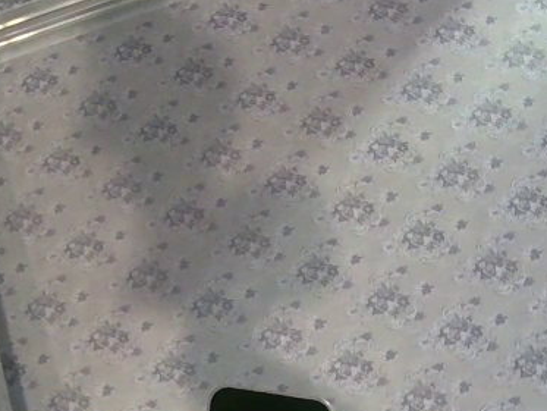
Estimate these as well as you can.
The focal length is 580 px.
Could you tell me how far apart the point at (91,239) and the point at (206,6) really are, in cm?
33.8
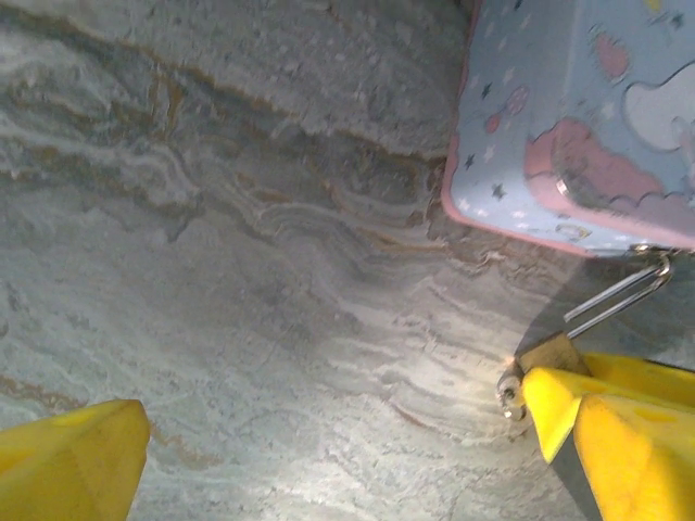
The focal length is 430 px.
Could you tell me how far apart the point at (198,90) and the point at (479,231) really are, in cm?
13.9
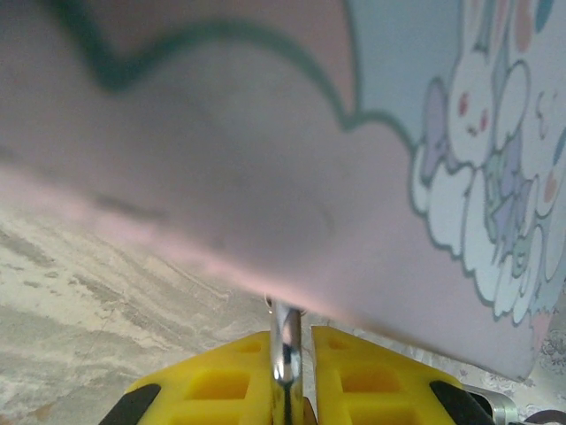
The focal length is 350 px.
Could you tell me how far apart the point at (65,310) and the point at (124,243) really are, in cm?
2.1
